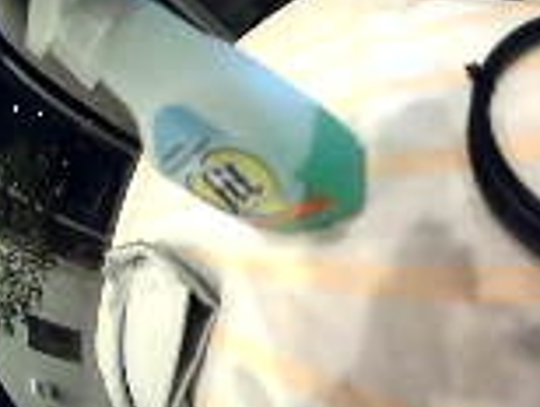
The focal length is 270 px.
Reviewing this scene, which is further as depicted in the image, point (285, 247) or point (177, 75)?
point (285, 247)

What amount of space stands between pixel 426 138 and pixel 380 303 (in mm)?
95

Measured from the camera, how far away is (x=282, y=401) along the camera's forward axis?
5.44 inches

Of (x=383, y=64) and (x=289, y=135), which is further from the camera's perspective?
(x=383, y=64)

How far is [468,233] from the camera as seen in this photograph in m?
0.096

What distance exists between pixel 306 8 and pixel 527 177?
1.403 ft

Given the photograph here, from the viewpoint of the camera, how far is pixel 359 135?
0.169 meters

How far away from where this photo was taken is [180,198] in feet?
1.172

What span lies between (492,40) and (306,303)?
0.211m

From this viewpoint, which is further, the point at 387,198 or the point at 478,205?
the point at 387,198

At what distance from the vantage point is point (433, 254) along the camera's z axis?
0.106 meters

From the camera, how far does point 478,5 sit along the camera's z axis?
0.129 meters

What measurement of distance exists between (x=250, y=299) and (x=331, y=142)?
0.123m

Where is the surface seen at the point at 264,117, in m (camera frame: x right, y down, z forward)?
(-0.003, -0.037, 0.115)

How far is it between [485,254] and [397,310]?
4.9cm

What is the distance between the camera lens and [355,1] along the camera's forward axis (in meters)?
0.267

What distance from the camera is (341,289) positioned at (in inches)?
5.41

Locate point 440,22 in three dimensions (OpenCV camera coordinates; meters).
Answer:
(0.124, -0.148, 0.152)

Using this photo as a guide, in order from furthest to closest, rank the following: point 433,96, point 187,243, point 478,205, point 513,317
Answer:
point 187,243
point 433,96
point 478,205
point 513,317

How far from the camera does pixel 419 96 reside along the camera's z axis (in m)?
0.144

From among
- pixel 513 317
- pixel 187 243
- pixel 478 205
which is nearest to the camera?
pixel 513 317

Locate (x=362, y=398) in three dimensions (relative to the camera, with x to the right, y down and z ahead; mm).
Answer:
(37, 96, 106)

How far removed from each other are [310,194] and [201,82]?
0.072m
